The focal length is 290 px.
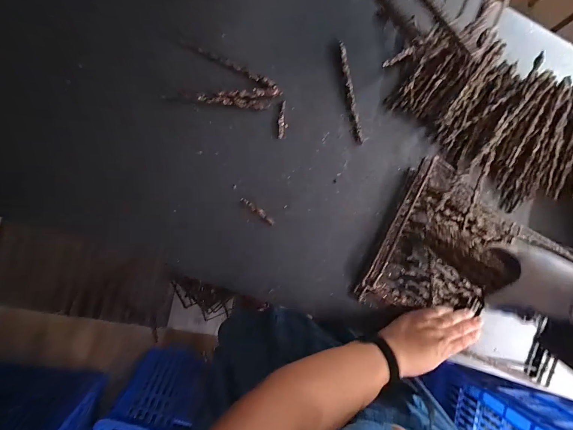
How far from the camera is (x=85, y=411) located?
807mm

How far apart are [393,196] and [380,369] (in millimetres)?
243

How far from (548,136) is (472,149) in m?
0.113

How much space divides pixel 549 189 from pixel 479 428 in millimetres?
558

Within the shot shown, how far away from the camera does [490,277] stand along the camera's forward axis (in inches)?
14.01

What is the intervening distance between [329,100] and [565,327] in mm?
384

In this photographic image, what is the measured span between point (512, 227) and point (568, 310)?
0.193m

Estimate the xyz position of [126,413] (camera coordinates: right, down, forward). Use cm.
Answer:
(-38.1, 47.1, 68.8)

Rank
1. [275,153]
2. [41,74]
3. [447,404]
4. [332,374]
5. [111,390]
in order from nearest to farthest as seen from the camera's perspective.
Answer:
[41,74], [332,374], [275,153], [447,404], [111,390]

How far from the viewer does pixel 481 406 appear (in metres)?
0.664

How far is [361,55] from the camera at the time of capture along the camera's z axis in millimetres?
443

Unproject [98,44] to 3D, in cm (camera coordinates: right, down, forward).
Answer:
(-20.9, -19.0, 32.2)

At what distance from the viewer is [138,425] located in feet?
2.332

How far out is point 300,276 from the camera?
1.372 feet

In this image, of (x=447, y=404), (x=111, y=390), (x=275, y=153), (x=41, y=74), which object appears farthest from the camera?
(x=111, y=390)

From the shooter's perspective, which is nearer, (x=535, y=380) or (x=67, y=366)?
(x=535, y=380)

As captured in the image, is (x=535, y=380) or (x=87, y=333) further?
(x=87, y=333)

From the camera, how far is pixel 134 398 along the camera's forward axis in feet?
2.319

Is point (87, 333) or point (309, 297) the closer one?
point (309, 297)

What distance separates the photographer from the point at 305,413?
269mm

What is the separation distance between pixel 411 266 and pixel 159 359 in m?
0.797

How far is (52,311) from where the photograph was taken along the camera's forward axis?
759 millimetres

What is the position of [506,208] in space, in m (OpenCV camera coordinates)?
(0.365, -0.010, 0.482)
